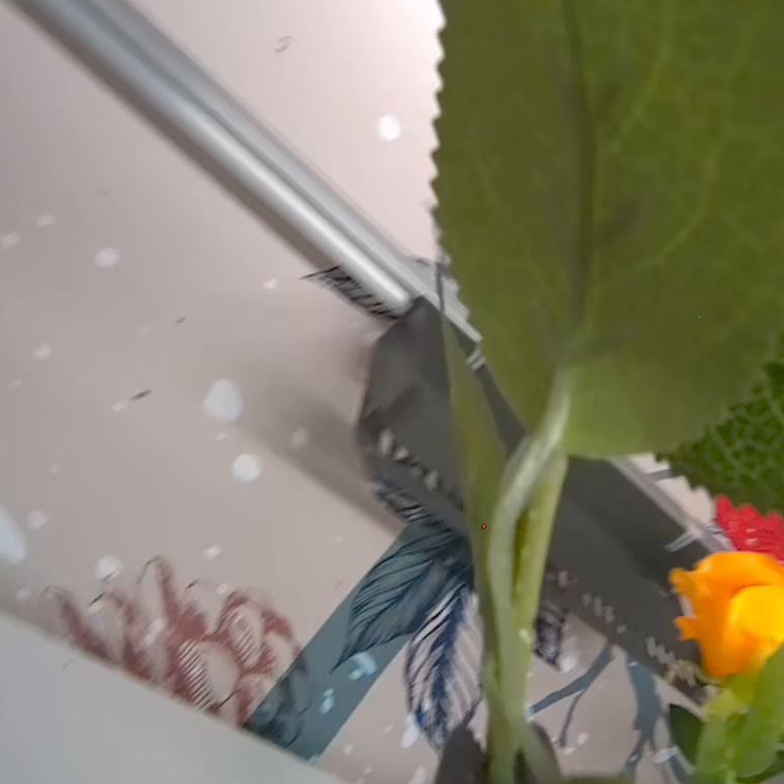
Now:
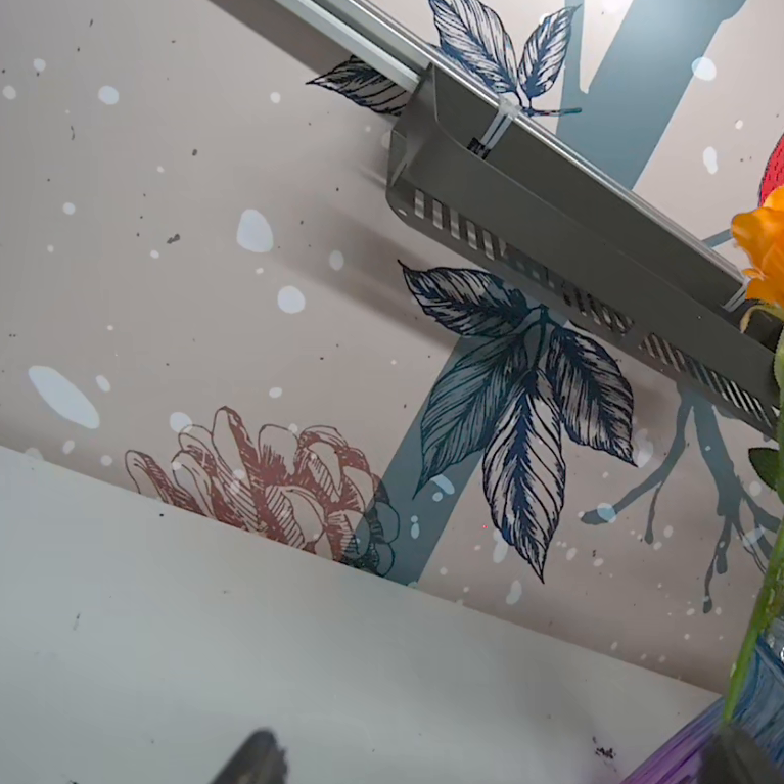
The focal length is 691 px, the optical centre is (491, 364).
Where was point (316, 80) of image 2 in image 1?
[312, 275]
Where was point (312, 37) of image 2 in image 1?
[311, 246]
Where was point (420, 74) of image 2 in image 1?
[411, 301]
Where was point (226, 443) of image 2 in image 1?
[151, 593]
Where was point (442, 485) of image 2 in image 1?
[363, 663]
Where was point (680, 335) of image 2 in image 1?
[615, 599]
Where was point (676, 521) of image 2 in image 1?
[591, 729]
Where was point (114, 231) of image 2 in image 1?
[83, 379]
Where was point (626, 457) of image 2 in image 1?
[551, 660]
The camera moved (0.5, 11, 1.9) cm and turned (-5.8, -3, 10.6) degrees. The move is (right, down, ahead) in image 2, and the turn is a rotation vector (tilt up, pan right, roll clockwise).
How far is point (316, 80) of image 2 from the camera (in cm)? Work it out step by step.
In image 1: (312, 275)
Lens distortion: small, but non-square pixels can throw off triangulation
Depth ~ 54.1 cm
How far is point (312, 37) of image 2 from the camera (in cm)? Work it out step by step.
In image 1: (311, 246)
Lens distortion: small, but non-square pixels can throw off triangulation
Depth ~ 52.9 cm
